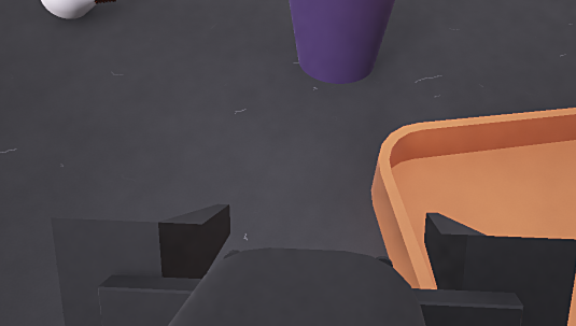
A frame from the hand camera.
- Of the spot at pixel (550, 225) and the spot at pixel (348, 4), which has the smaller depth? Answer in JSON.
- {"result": "spot at pixel (550, 225)"}
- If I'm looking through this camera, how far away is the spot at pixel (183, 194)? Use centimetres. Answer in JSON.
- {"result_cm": 20}
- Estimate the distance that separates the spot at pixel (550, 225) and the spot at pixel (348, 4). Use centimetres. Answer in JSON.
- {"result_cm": 16}
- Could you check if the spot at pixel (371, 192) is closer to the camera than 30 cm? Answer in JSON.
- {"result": true}
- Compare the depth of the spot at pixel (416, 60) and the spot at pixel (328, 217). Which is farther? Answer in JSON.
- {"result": "spot at pixel (416, 60)"}
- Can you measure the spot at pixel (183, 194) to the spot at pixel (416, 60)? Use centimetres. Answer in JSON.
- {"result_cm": 19}
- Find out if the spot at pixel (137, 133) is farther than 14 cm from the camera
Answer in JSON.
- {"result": true}
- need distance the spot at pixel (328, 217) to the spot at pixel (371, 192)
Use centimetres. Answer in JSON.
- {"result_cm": 3}
